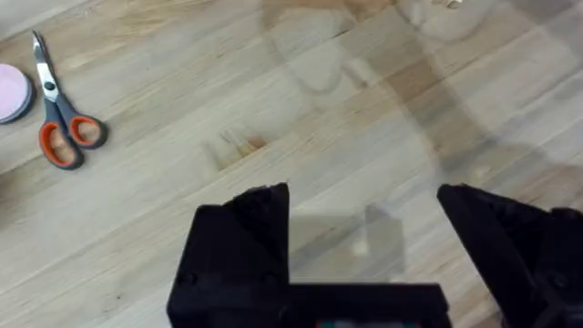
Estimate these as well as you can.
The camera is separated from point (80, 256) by 40.8 cm.
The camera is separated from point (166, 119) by 44.7 cm.
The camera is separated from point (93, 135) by 43.8 cm.
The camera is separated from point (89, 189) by 42.5 cm.
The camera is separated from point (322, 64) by 47.1 cm.
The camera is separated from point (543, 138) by 45.7 cm.
